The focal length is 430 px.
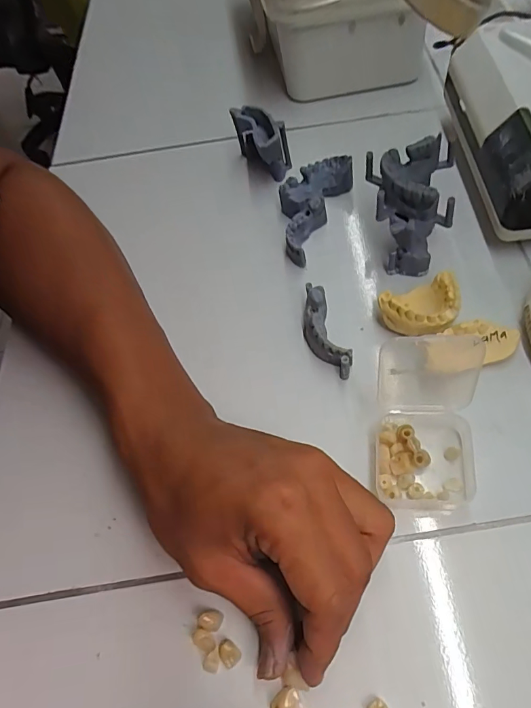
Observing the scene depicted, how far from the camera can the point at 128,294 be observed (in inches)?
11.79

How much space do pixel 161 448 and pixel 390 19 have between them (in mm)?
430

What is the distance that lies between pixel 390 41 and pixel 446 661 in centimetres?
51.1

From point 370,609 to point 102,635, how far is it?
0.477 feet

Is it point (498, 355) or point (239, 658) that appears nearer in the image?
point (239, 658)

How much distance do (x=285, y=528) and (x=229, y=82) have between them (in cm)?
79.1

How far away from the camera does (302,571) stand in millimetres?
168

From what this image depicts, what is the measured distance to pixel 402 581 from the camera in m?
0.210

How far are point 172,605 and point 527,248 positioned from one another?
345 mm

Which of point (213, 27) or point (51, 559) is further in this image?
point (213, 27)

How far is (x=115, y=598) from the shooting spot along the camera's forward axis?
24.0 cm

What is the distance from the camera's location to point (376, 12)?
16.05 inches

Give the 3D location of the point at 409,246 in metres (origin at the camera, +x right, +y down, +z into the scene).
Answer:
(0.109, -0.073, 0.310)

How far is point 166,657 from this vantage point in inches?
8.57

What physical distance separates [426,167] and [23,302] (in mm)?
287

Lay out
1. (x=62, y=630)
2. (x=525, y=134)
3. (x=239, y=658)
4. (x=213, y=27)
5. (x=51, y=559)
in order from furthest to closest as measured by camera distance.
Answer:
(x=213, y=27) > (x=525, y=134) > (x=51, y=559) > (x=62, y=630) > (x=239, y=658)

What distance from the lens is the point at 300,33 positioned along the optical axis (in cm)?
42.9

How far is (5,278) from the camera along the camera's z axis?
299mm

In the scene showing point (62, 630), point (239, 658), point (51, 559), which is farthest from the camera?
point (51, 559)

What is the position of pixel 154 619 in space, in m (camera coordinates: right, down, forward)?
(-0.058, 0.148, 0.228)

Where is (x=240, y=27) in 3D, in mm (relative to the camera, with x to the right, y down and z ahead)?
(-17, -407, 627)

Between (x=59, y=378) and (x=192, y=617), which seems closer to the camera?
(x=192, y=617)

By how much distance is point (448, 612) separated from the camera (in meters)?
0.194
